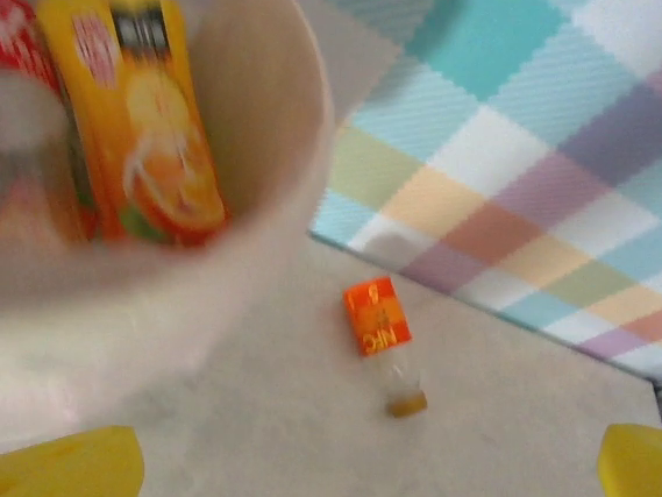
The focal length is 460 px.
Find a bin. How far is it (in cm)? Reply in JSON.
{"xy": [273, 125], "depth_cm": 24.1}
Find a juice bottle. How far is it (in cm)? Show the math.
Location: (146, 125)
Edges: (78, 131), (195, 104)
Size in the image = sqrt((195 - 78)**2 + (131 - 104)**2) = 120 px
Actual size ~ 5.3 cm
Depth = focal length * actual size / size in the image = 460 * 5.3 / 120 = 20.3 cm
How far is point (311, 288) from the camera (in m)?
0.526
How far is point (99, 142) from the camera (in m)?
0.204
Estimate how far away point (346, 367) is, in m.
0.504
